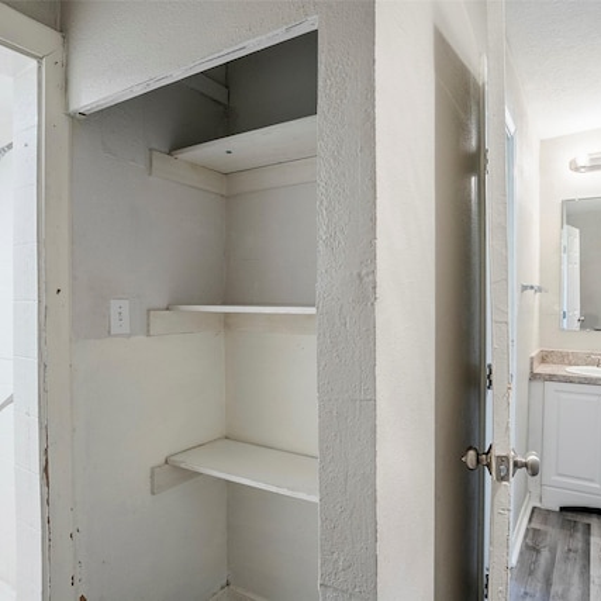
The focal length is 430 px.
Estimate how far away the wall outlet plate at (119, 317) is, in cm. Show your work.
Edges: (120, 299), (119, 335)
Actual size ≈ 12.5 cm
Apparent size = √((120 − 119)² + (335 − 299)²) = 36 px
Depth = focal length × actual size ÷ apparent size = 430 × 12.5 ÷ 36 = 149.3 cm
